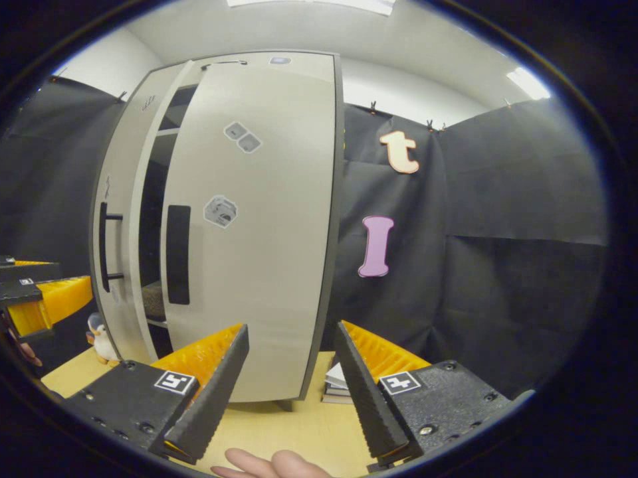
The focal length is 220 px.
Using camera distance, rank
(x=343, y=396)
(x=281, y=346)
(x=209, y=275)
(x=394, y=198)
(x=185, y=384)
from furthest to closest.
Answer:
(x=394, y=198)
(x=343, y=396)
(x=281, y=346)
(x=209, y=275)
(x=185, y=384)

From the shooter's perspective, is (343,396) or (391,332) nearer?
(343,396)

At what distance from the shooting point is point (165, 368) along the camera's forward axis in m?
0.063

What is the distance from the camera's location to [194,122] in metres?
0.220

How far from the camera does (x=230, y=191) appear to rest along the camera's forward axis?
10.15 inches

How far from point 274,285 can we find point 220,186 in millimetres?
178

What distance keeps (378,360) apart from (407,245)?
89.3 cm

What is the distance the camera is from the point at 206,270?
0.837 feet

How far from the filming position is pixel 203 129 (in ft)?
0.744

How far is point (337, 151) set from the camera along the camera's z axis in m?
0.314

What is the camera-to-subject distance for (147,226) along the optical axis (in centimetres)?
50.0

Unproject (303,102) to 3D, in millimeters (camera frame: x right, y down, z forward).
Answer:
(-16, -253, 281)

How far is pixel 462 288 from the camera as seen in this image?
0.808m

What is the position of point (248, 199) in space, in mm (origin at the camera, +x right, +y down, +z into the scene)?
(-93, -61, 270)

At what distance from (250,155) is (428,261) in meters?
0.928

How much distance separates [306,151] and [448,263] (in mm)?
921

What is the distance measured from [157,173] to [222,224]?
0.528m

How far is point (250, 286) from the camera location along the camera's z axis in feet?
0.939

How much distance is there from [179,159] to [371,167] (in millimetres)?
816

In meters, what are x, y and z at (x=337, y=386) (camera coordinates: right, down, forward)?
(0.077, 0.511, 0.506)

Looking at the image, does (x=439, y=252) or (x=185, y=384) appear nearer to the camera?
(x=185, y=384)

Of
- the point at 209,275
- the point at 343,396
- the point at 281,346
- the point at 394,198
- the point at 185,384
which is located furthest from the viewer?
the point at 394,198

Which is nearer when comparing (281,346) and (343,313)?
(281,346)
